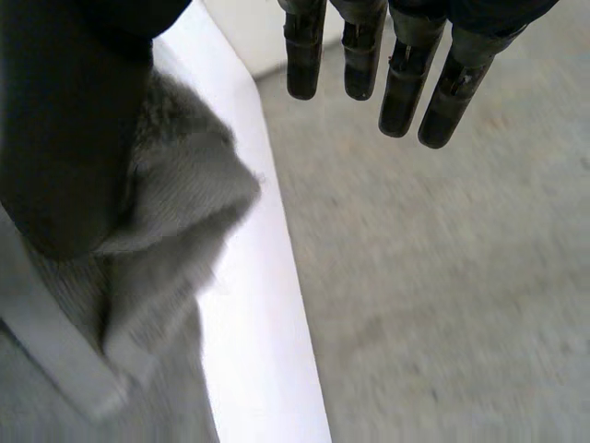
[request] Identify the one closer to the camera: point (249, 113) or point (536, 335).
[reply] Point (536, 335).
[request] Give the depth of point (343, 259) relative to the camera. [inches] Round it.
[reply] Around 25in.
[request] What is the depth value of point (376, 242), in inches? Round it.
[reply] Around 25in.
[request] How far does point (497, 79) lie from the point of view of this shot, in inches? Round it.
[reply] Around 25in.
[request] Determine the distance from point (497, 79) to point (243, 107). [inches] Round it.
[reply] Around 18in.
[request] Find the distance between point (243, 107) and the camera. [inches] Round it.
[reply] Around 27in.
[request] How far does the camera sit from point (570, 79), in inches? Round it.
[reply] Around 24in.
